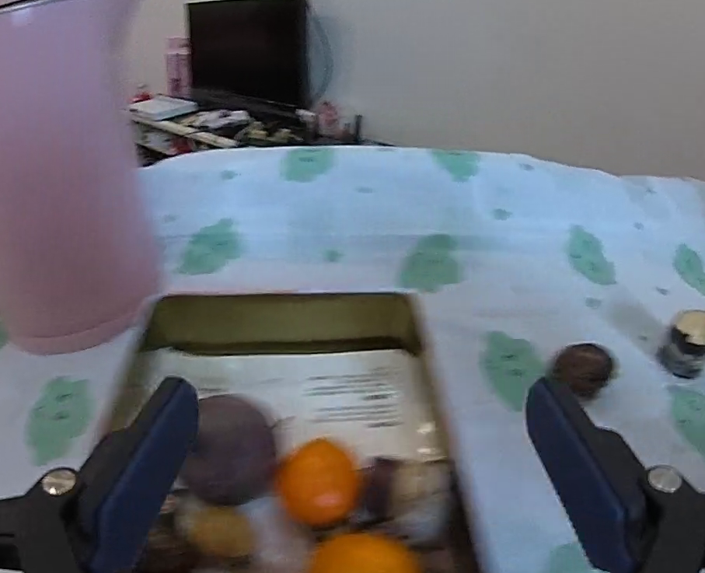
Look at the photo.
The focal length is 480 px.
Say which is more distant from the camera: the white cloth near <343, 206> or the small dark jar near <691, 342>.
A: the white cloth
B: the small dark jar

A: the white cloth

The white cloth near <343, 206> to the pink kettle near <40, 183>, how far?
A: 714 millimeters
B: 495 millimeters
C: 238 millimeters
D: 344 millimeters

C: 238 millimeters

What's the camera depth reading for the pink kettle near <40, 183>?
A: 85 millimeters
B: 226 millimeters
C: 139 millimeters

B: 226 millimeters

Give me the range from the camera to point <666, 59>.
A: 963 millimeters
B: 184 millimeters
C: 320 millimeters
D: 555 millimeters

A: 963 millimeters

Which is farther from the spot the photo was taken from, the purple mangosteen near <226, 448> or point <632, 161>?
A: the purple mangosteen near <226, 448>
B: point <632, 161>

B: point <632, 161>

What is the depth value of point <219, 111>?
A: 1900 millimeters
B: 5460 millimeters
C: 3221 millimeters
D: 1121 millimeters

A: 1900 millimeters

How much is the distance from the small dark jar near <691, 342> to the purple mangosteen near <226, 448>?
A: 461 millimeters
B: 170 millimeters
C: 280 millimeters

C: 280 millimeters

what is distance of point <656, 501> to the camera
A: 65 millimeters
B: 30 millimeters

A: 65 millimeters

